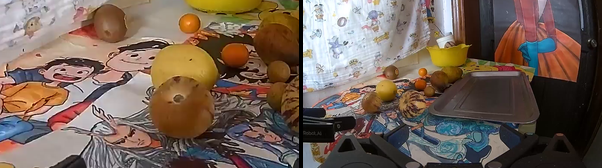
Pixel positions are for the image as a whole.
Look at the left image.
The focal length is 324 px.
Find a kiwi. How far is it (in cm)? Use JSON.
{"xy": [110, 29], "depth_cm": 45.7}
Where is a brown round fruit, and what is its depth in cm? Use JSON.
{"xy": [182, 106], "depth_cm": 23.4}
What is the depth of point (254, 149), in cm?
22.9
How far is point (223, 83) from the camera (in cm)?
34.8
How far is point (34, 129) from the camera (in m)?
0.252
